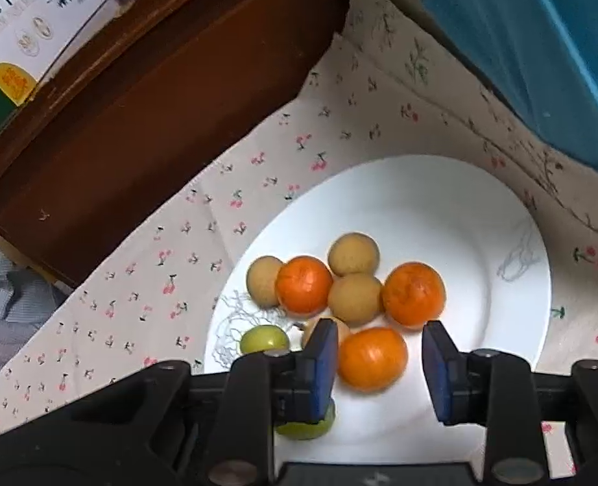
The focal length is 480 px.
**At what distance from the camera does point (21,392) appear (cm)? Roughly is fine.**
It's 44cm away.

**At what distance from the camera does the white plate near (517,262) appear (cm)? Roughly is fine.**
It's 21cm away.

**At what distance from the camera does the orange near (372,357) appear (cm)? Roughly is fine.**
It's 21cm away.

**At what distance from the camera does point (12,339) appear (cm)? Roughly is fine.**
It's 65cm away.

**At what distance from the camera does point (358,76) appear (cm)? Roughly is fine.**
It's 34cm away.

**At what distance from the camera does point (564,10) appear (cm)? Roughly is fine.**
It's 11cm away.

